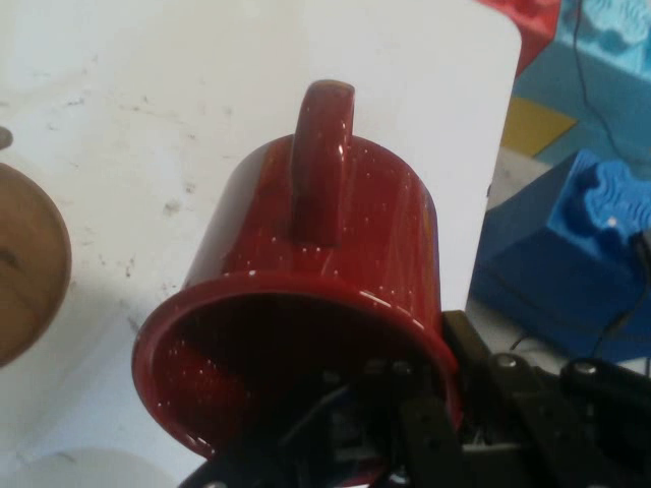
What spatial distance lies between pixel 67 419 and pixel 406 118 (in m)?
0.350

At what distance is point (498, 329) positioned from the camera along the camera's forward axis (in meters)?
1.100

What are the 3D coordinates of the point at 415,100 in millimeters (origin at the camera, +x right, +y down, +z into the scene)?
(79, -126, 544)

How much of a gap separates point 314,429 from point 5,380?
331mm

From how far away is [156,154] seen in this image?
46.3 cm

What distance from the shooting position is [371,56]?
547 mm

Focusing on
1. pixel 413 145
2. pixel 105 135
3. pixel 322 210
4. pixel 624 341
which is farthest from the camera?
pixel 624 341

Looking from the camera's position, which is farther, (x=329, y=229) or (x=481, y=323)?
(x=481, y=323)

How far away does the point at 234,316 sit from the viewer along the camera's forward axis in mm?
211

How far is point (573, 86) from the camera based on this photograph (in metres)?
1.036

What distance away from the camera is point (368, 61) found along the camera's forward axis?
54.4 cm

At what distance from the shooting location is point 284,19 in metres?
0.534

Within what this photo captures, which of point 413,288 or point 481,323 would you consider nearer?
point 413,288

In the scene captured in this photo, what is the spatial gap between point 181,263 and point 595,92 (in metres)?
0.849

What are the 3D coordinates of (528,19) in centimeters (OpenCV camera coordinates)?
(31.0, -34.3, 95.2)

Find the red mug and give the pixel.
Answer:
(316,306)

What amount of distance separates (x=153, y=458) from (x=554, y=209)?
64.9cm

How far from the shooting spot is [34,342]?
391 millimetres
